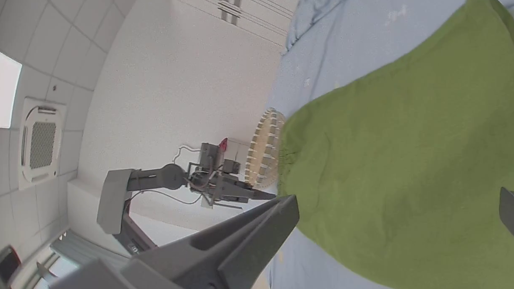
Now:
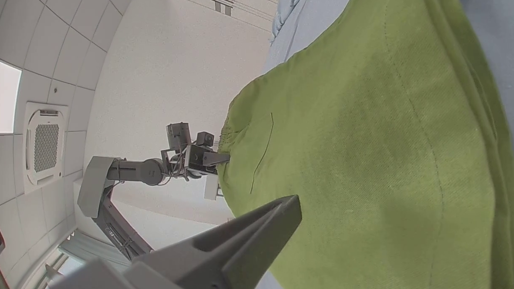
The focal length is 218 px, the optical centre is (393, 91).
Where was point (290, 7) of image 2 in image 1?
[309, 24]
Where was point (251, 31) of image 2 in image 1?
[256, 42]
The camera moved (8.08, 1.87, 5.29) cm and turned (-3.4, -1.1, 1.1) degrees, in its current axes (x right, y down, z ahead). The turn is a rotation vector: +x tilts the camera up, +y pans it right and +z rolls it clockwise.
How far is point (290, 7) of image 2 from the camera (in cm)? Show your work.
In image 1: (309, 24)
Lens distortion: too large to triangulate
Depth by eye ≈ 84.6 cm
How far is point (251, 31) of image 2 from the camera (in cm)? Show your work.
In image 1: (256, 42)
Lens distortion: too large to triangulate
Depth by eye ≈ 245.1 cm
